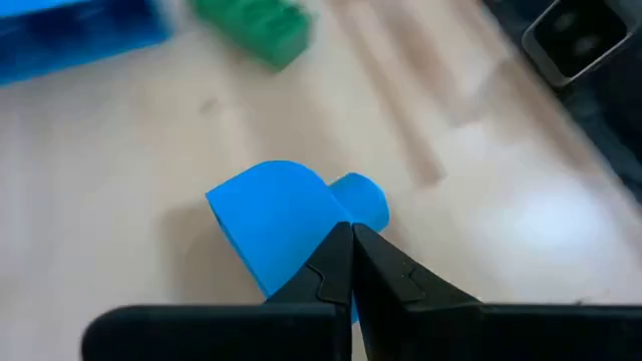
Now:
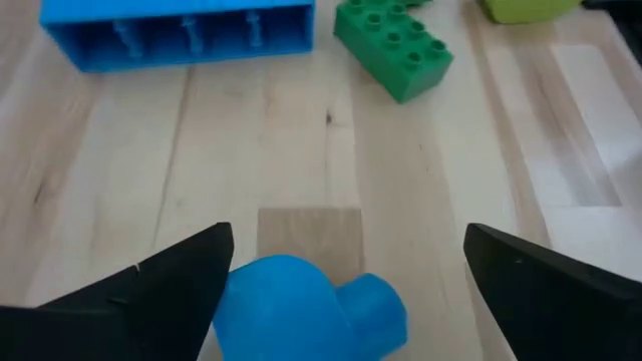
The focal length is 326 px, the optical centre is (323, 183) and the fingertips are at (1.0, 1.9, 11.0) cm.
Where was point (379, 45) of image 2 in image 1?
[241, 19]
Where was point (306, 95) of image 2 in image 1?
[179, 83]
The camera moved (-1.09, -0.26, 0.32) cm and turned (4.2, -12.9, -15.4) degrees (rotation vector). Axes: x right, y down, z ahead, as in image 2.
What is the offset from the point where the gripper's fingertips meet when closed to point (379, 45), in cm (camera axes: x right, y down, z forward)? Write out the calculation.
Same point in image 1: (241, 19)
Lens distortion: small
With the camera's turn undone = (241, 19) rotated by (-4.2, 12.9, 15.4) degrees = (357, 45)
Shift in x = 357 - 379 = -22 px
Pixels from centre = 357 - 323 = 34 px
Depth = (focal length * move right - pixels from centre * move ahead) / shift = (326 * (-1.09) - 34 * 0.32) / (-22) = (-355.34 - 10.88) / (-22) = -366.22 / (-22) = 16.6 cm
Right of the camera = (x - centre x) * depth / focal length = (379 - 323) * 16.6 / 326 = 2.9 cm
Down from the camera = (y - centre y) * depth / focal length = (45 - 183) * 16.6 / 326 = -7.0 cm
Offset = (right, down, depth) - fingertips = (2.9, -7.0, 16.6) - (1.0, 1.9, 11.0) = (1.9, -8.9, 5.6) cm
Between the fingers? no
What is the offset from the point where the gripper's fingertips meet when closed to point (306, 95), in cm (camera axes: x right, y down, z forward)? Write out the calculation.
Same point in image 1: (179, 83)
Lens distortion: small
With the camera's turn undone = (179, 83) rotated by (-4.2, 12.9, 15.4) degrees = (287, 91)
Shift in x = 287 - 306 = -19 px
Pixels from centre = 287 - 323 = -36 px
Depth = (focal length * move right - pixels from centre * move ahead) / shift = (326 * (-1.09) - (-36) * 0.32) / (-19) = (-355.34 - (-11.52)) / (-19) = -343.82 / (-19) = 18.1 cm
Right of the camera = (x - centre x) * depth / focal length = (306 - 323) * 18.1 / 326 = -0.9 cm
Down from the camera = (y - centre y) * depth / focal length = (95 - 183) * 18.1 / 326 = -4.9 cm
Offset = (right, down, depth) - fingertips = (-0.9, -4.9, 18.1) - (1.0, 1.9, 11.0) = (-1.9, -6.8, 7.1) cm
Between the fingers? no
